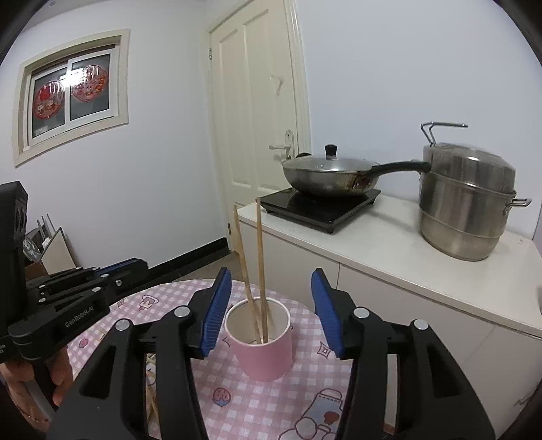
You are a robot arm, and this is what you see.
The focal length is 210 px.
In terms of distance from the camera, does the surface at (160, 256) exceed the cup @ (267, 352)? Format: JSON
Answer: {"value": true}
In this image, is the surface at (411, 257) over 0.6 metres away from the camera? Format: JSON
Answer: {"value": false}
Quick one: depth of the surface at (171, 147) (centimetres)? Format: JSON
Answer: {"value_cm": 140.7}
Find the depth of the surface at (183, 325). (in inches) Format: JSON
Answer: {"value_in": 2.7}
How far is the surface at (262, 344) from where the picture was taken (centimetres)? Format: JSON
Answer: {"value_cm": 19.4}
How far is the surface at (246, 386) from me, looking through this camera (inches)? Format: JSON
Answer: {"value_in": 9.0}
